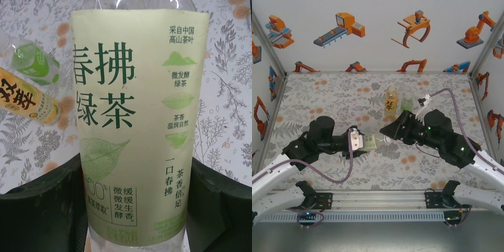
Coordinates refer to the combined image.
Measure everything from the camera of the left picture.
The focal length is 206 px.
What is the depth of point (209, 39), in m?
0.387
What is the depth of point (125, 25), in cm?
6.6
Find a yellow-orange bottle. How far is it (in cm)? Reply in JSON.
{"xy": [14, 92], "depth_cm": 33.8}
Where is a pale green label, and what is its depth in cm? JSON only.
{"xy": [138, 121], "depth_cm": 7.7}
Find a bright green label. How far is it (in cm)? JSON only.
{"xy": [33, 60], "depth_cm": 38.9}
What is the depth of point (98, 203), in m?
0.094
